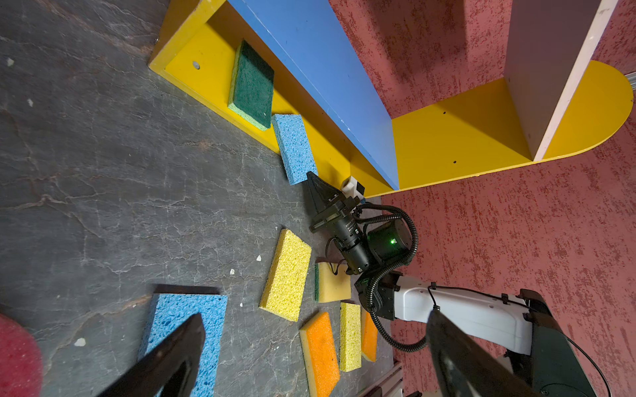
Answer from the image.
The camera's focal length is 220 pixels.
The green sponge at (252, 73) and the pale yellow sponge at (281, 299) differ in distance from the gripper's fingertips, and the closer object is the pale yellow sponge.
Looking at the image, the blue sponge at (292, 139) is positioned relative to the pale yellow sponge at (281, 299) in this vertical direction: up.
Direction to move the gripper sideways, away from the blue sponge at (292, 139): right.
